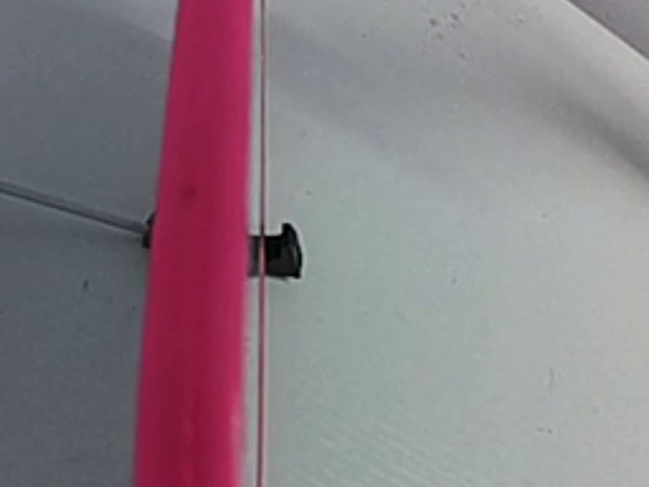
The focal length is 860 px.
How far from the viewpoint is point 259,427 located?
1.192ft

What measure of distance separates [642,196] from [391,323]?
0.859 feet

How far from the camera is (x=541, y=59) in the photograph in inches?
24.68

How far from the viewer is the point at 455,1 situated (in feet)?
2.031

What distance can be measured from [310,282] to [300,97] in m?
0.124

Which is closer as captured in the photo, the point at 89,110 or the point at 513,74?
the point at 89,110

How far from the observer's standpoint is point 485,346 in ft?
1.457

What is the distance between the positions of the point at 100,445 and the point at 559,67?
45.8 cm

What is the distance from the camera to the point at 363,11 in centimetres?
56.3

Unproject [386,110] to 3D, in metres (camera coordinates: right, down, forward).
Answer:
(0.038, -0.080, 0.514)

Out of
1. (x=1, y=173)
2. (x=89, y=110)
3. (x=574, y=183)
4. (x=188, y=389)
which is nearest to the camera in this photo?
(x=188, y=389)

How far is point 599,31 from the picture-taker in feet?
2.288

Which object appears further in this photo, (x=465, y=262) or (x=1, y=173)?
(x=465, y=262)

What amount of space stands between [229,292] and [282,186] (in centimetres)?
39.6

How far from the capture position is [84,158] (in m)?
0.401

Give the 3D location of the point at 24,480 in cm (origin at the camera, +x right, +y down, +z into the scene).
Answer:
(-11.4, 9.1, 30.7)

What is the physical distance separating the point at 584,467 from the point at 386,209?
0.571 ft

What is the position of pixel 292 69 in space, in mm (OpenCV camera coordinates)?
(-18, -102, 499)

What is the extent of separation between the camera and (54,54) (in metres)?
0.429

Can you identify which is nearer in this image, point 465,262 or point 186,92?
point 186,92

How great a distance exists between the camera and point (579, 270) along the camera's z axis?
20.16 inches

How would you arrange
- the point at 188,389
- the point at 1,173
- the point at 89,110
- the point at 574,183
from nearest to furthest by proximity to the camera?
the point at 188,389, the point at 1,173, the point at 89,110, the point at 574,183
